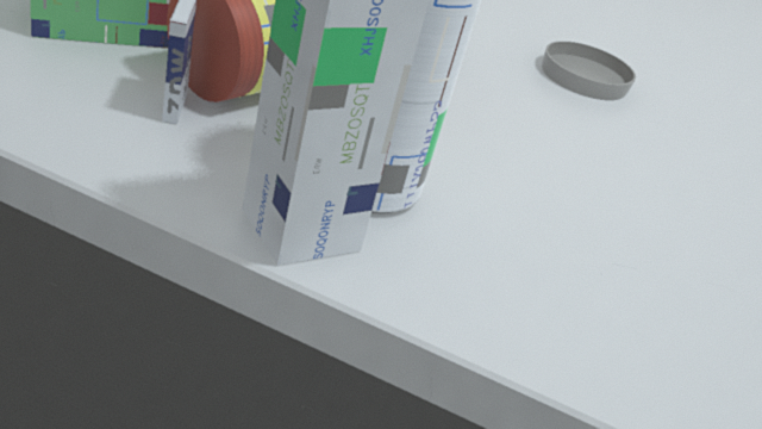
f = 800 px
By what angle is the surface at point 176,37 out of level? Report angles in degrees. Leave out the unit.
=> 90
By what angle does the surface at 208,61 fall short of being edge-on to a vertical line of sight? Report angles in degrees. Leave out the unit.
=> 0
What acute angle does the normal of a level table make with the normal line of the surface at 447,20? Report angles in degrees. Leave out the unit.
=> 90
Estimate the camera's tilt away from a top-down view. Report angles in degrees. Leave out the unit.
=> 56
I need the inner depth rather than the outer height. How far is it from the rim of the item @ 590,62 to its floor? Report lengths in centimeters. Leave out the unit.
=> 1.0
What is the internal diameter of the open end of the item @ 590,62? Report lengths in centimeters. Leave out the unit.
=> 6.5
